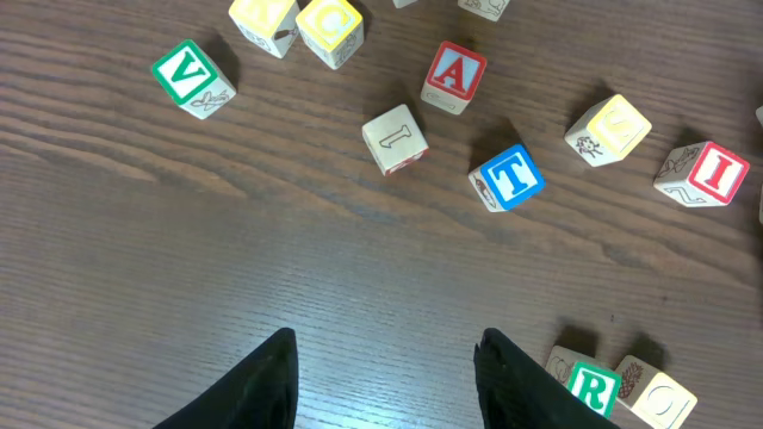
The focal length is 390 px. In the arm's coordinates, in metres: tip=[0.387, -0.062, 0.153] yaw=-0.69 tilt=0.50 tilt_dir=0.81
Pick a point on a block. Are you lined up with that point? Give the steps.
Block: at (192, 79)
Where the gripper would land: (372, 277)
Offset right in the image ≈ -0.107 m
Offset up in the image ≈ 0.118 m
Image right, in the arm's axes = (cos(yaw), sin(yaw)) = (cos(-0.69), sin(-0.69)) = (0.771, -0.637)
Image up, in the arm's axes = (-sin(yaw), cos(yaw)) = (0.637, 0.771)
Move = offset right * image right + offset up * image up = -0.107 * (0.771, -0.637) + 0.118 * (0.637, 0.771) = (-0.007, 0.159) m
New position = tip + move = (0.387, -0.062) + (-0.007, 0.159) = (0.380, 0.097) m
Distance to move = sqrt((-0.007)^2 + 0.159^2) = 0.159 m
Lined up (within 0.02 m)? 0.159 >= 0.02, so no
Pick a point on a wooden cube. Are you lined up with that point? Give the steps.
Wooden cube: at (394, 136)
Where the gripper would land: (372, 277)
Offset right in the image ≈ 0.011 m
Offset up in the image ≈ 0.086 m
Image right, in the arm's axes = (cos(yaw), sin(yaw)) = (cos(-0.69), sin(-0.69)) = (0.771, -0.637)
Image up, in the arm's axes = (-sin(yaw), cos(yaw)) = (0.637, 0.771)
Move = offset right * image right + offset up * image up = 0.011 * (0.771, -0.637) + 0.086 * (0.637, 0.771) = (0.063, 0.059) m
New position = tip + move = (0.387, -0.062) + (0.063, 0.059) = (0.450, -0.003) m
Distance to move = sqrt(0.063^2 + 0.059^2) = 0.086 m
Lined up (within 0.02 m)? 0.086 >= 0.02, so no
